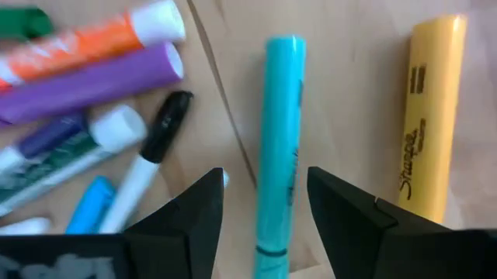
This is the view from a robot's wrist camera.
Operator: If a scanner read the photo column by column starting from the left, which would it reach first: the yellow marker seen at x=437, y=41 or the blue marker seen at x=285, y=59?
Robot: The blue marker.
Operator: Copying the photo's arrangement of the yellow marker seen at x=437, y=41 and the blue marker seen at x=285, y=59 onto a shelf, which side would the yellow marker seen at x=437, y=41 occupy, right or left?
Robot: Right.
